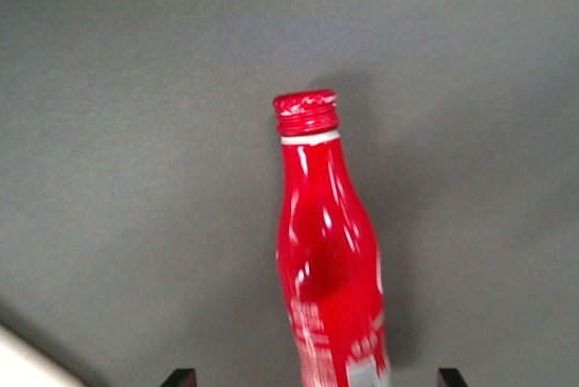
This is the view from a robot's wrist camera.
How far should the end effector advance along its axis to be level with the coke bottle at (327, 246)? Use centimetres.
3.2
how much do we translate the arm in the plane at right angles to the fingers to target the coke bottle at (327, 246)
Use centimetres.
right by 0.5, up by 4.5
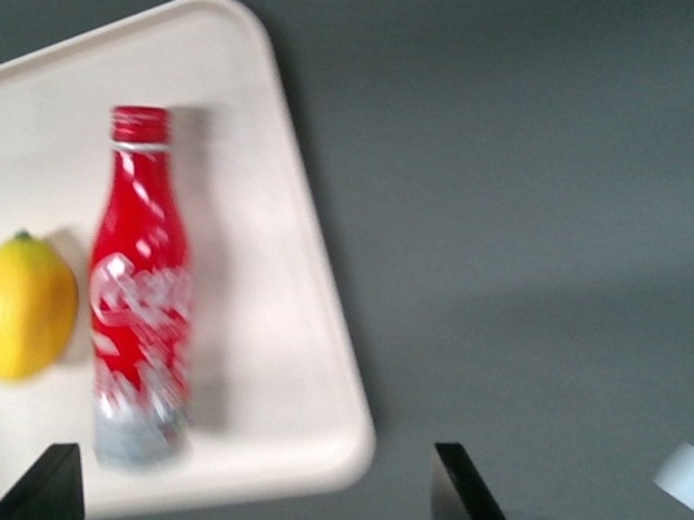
How far should the end effector advance along its axis to be level with the lemon at (22, 304)? Use centimetres.
15.9
how much do we translate the arm in the plane at right angles to the fingers to target the lemon at (22, 304)
Use centimetres.
left by 13.1, up by 0.4
